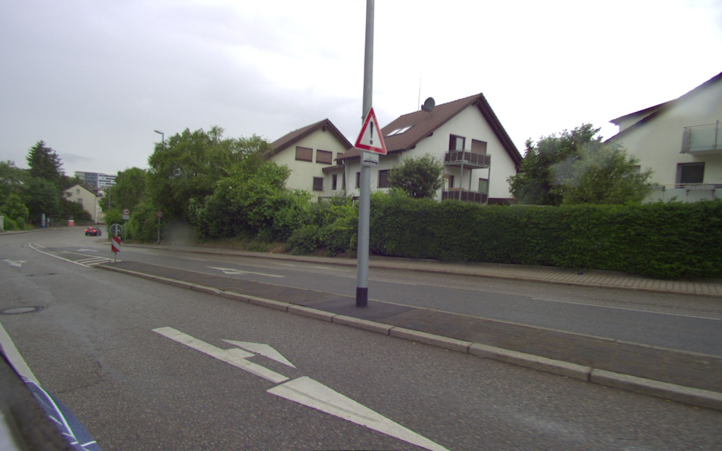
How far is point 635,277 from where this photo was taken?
11.1 meters

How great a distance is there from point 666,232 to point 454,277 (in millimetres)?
6046

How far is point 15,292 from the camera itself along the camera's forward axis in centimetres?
865

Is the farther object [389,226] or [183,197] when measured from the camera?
[183,197]

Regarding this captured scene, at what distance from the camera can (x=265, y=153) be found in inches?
1181

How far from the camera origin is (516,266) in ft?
44.4

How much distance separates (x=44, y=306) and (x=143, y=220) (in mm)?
34512

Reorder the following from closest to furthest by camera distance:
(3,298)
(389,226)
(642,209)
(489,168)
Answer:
(3,298) < (642,209) < (389,226) < (489,168)

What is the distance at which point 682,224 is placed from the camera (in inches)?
414

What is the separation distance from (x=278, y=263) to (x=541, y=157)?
16008 millimetres

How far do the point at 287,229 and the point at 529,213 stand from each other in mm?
13986

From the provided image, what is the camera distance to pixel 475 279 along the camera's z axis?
39.0ft

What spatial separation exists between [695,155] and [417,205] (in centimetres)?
1511

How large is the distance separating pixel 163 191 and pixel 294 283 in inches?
982

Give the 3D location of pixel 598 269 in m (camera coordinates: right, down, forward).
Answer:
(7.67, 1.40, 11.86)

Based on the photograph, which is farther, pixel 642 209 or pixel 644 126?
pixel 644 126

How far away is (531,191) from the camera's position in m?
22.3

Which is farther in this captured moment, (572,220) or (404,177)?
(404,177)

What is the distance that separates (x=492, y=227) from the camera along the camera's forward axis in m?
14.0

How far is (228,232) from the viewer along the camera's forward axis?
27.5 metres

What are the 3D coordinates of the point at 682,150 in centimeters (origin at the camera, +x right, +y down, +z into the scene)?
(1709, -375, 1960)

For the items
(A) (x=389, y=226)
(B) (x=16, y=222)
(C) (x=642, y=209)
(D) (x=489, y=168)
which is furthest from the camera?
(B) (x=16, y=222)

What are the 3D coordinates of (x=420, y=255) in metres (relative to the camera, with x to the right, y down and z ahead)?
(2.81, 1.29, 16.25)
